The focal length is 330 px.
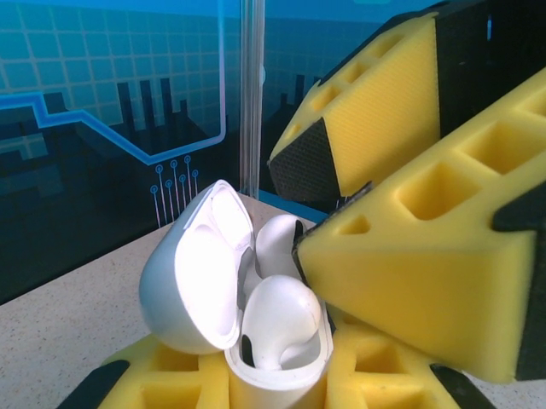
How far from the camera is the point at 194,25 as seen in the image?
2.067ft

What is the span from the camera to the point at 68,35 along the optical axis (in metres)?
0.47

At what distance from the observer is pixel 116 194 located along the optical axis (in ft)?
1.99

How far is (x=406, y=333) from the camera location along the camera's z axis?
61 mm

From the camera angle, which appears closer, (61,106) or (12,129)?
(12,129)

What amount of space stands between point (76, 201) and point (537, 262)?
62.4cm

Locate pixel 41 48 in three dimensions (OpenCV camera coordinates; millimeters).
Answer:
(-316, -213, 448)

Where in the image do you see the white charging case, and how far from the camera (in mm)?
[273,379], 56 mm

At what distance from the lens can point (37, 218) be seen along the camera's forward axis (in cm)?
50.8

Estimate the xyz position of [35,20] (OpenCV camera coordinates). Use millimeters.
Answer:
(-313, -243, 434)

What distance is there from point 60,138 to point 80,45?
141mm

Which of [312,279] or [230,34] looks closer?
[312,279]

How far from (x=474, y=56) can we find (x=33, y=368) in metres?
0.54

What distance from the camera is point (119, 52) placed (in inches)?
20.97

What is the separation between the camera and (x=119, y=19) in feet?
1.70

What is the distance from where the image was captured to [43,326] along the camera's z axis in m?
0.47

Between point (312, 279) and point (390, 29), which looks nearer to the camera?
point (312, 279)

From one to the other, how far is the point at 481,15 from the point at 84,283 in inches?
24.21
